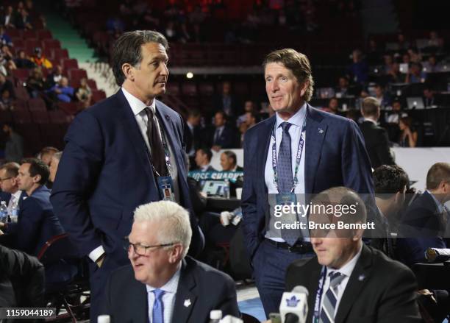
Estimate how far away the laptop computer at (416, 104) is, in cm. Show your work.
Edge pixels: (406, 103), (424, 103)
True size ≈ 30.6 cm
Apparent size = 424 - 406 = 18 px
Focal length ≈ 770 px
Distance from the camera = focal length * true size / apparent size = 770 * 30.6 / 18 = 1309.0 cm
